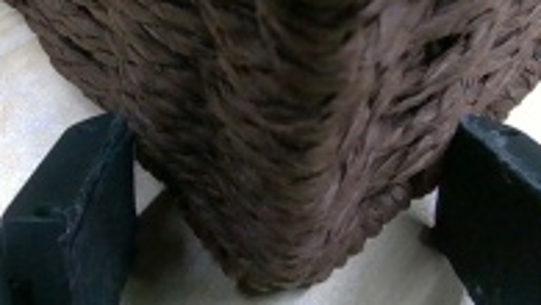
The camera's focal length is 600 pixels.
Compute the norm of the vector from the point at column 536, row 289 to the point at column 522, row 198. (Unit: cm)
Approximately 1.1 cm
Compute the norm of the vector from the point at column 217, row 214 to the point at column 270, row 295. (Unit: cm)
Approximately 3.0 cm
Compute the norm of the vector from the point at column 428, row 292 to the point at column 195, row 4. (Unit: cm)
Approximately 7.4 cm
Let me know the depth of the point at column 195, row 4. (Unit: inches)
Approximately 2.1 in
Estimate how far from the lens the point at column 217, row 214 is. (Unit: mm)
Approximately 82 mm
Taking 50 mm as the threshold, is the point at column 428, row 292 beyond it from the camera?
Yes
